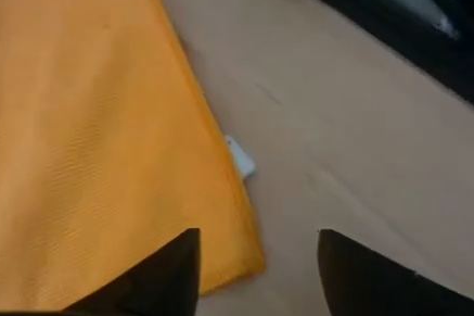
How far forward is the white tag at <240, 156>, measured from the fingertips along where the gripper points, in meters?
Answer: Roughly 0.047 meters.
